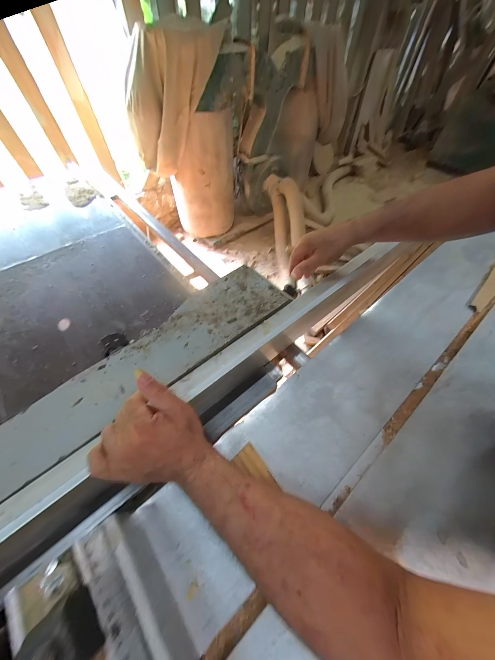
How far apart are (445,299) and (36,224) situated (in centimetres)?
105.0

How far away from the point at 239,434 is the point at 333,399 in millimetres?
162

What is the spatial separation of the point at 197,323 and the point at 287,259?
1.48 meters

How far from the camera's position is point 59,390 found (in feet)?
1.04

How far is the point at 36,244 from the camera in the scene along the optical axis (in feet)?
1.90

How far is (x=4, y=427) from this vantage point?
0.29 meters

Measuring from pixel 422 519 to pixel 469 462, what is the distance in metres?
0.11

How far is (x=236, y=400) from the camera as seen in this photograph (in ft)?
1.20

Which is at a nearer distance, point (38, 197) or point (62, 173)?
point (38, 197)

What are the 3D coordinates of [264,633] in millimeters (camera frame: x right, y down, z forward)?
(17, 313, 232)

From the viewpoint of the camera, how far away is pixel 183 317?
1.275 feet

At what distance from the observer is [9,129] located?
1.11 metres

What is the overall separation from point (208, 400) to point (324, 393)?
191 mm

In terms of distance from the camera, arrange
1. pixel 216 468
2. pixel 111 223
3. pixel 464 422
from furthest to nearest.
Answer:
1. pixel 111 223
2. pixel 464 422
3. pixel 216 468

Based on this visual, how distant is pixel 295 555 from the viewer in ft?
0.65

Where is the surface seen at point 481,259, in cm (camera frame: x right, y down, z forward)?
(57.8, -17.5, 55.5)

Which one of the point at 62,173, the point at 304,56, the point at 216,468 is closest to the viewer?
the point at 216,468

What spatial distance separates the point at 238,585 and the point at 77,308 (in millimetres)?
517

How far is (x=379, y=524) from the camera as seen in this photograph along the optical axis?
0.28 m

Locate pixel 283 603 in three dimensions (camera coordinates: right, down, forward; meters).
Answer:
(0.030, 0.228, 0.187)

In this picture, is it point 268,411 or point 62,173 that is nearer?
point 268,411

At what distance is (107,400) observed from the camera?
311mm
